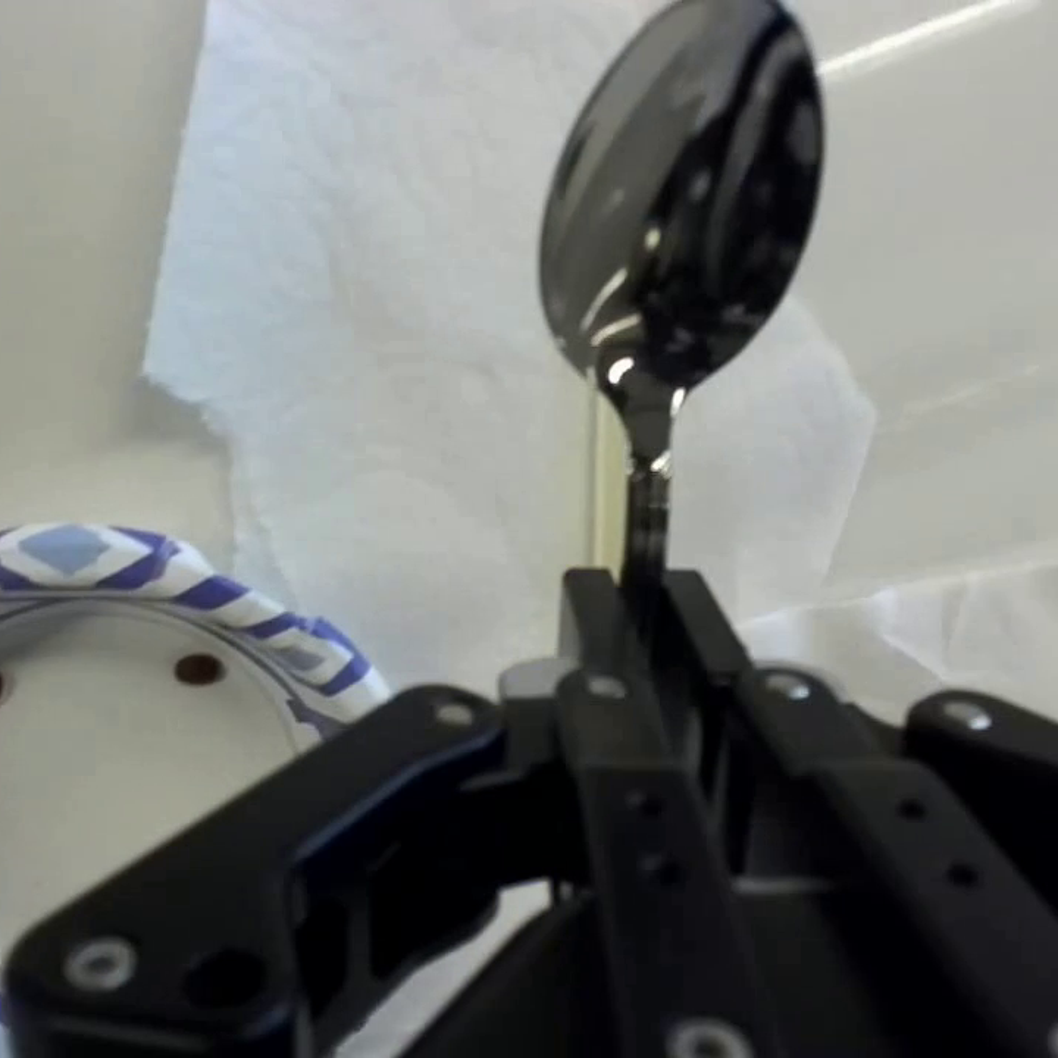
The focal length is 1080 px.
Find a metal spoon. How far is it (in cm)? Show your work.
Pixel: (682, 196)
Opposite edges: (541, 241), (756, 332)
Span in pixels = √((756 - 541)² + (332 - 241)²) = 233 px
Physical span ≈ 3.4 cm
Distance = focal length · physical span / span in pixels = 1080 · 3.4 / 233 = 15.8 cm
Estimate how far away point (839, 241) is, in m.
0.257
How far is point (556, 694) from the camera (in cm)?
12.7
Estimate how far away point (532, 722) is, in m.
0.128
